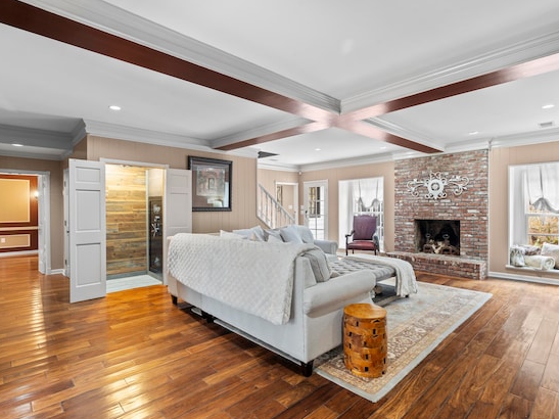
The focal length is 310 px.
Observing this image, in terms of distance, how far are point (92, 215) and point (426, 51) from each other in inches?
180

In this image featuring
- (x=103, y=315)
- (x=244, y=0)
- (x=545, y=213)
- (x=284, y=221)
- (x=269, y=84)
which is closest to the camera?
(x=244, y=0)

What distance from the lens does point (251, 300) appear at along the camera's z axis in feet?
8.71

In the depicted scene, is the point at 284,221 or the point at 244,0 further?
the point at 284,221

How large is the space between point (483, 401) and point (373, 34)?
268cm

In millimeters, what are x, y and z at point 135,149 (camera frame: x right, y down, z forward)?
(-2291, -952, 5000)

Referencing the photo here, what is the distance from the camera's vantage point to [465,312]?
373 cm

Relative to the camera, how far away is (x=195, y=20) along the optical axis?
214cm

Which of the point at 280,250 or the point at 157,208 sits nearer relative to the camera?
the point at 280,250

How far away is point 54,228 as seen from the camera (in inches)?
247

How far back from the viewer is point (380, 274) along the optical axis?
3921 millimetres

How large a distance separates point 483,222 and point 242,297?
200 inches

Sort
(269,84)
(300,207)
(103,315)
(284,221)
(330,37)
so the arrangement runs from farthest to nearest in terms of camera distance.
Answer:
1. (300,207)
2. (284,221)
3. (103,315)
4. (269,84)
5. (330,37)

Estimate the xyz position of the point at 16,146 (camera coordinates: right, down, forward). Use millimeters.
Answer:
(-4387, -1051, 5306)

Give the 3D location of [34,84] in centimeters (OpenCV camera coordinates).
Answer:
(-250, -128, 323)

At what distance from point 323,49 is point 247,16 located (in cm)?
70

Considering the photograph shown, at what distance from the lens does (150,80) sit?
3120 mm

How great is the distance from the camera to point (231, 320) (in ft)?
10.2

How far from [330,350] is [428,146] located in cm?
439

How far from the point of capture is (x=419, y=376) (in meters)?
2.35

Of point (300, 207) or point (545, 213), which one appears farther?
point (300, 207)

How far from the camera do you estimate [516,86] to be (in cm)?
317

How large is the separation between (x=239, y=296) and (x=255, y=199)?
3.93 metres
